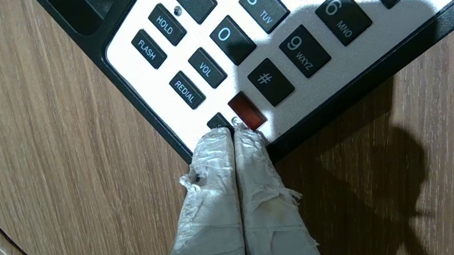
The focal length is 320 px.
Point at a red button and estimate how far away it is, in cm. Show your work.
Position in the image: (247, 111)
Edge pixels: (234, 97), (260, 126)
Size in pixels = √((260 − 234)² + (126 − 97)²) = 39 px
Real size ≈ 1.5 cm
Distance from the camera = focal length × real size ÷ size in pixels = 320 × 1.5 ÷ 39 = 12.3 cm
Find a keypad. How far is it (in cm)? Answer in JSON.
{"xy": [262, 37], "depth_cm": 10.8}
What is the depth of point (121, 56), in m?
0.13
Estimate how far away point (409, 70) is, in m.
0.13
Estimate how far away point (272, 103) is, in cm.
11.5
